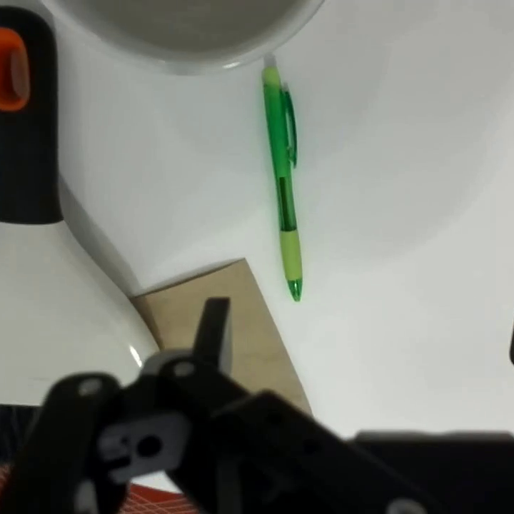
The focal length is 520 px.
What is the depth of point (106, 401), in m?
0.103
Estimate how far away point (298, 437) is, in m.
0.087
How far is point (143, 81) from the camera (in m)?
0.279
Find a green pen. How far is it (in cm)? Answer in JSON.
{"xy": [278, 104], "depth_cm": 27.8}
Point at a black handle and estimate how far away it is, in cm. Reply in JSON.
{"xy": [12, 34], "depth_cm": 24.2}
